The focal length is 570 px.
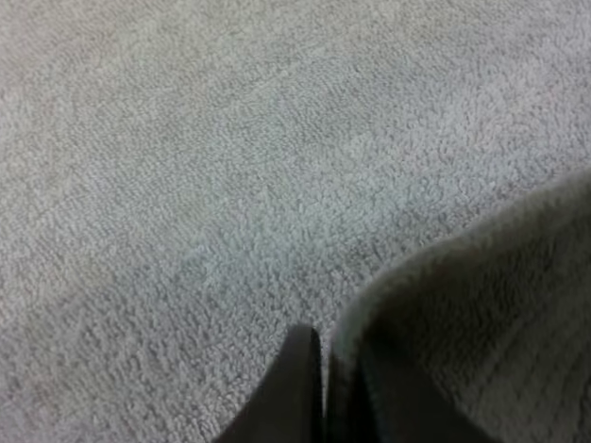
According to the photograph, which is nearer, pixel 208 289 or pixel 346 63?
pixel 208 289

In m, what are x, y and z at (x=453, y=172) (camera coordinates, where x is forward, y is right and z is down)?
(0.207, 0.057, -0.018)

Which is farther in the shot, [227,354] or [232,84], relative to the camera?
[232,84]

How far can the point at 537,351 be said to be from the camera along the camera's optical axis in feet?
0.54

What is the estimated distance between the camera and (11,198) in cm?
20.5

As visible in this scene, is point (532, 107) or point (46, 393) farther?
point (532, 107)

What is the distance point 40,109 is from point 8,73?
0.073 feet

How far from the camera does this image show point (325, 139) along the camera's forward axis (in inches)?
8.42

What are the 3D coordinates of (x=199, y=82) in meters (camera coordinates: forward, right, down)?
(0.224, -0.037, -0.054)

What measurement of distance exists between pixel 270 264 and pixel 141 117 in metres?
0.08

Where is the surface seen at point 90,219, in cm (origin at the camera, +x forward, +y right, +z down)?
(20.2, -7.1, -0.1)

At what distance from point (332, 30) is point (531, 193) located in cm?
10.2

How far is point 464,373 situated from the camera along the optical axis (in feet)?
0.53

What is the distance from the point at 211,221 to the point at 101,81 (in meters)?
0.07

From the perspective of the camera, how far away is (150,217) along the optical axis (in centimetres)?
20.2

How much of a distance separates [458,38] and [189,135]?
0.373 feet

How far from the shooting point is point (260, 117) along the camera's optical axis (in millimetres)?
218

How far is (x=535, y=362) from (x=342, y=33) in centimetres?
14.4

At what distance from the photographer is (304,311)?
0.19m

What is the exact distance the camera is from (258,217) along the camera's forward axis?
20.2 centimetres

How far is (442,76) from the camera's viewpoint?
22.4cm
